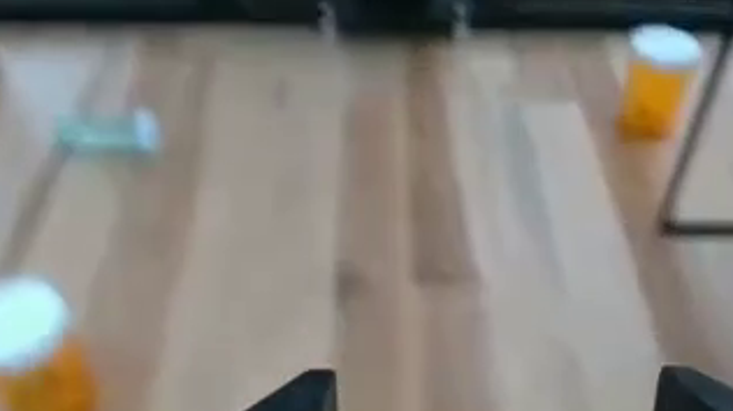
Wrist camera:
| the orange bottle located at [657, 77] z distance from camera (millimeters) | 497 |
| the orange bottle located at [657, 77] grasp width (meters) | 0.041 |
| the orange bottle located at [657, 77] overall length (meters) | 0.076 |
